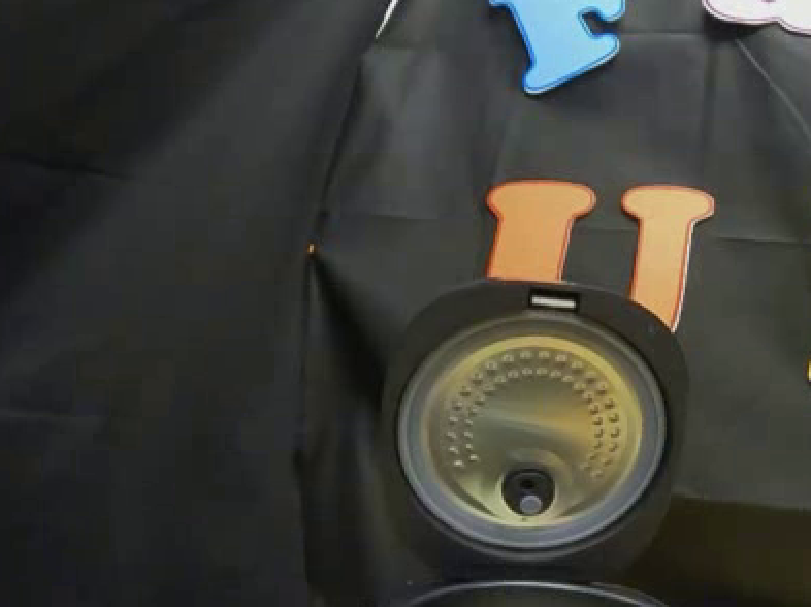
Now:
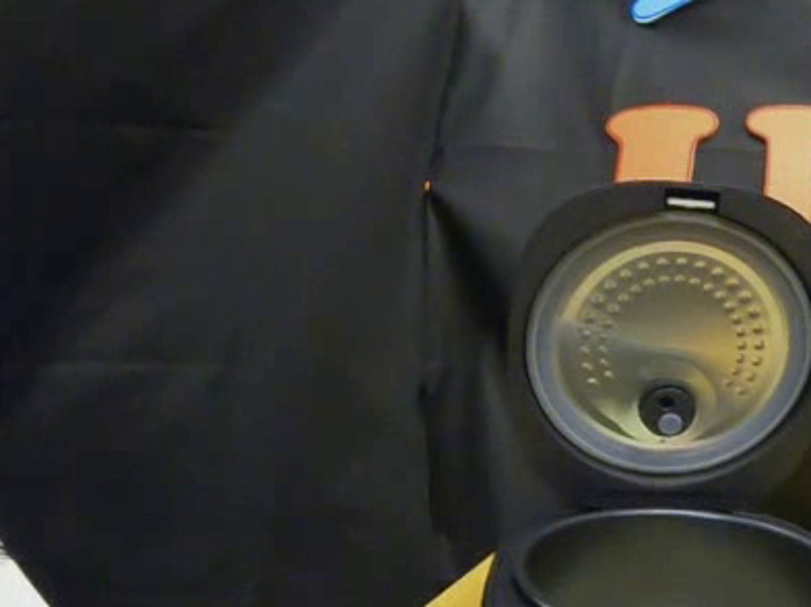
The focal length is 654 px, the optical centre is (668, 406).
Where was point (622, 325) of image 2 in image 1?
[487, 412]
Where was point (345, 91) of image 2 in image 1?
[243, 146]
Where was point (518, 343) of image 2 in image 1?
[391, 419]
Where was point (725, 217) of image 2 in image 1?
[585, 316]
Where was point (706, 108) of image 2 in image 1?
[585, 185]
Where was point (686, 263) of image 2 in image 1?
[548, 357]
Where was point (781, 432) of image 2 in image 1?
[634, 513]
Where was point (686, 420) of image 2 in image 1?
[545, 501]
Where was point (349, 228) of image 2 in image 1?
[236, 285]
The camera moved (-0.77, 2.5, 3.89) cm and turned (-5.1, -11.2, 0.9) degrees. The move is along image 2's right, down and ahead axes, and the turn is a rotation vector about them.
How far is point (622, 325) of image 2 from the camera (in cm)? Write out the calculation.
Same point in image 1: (487, 412)
Lens distortion: too large to triangulate
Depth by eye ≈ 42.0 cm
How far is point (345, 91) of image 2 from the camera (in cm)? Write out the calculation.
Same point in image 1: (243, 146)
Lens distortion: too large to triangulate
Depth by eye ≈ 73.8 cm
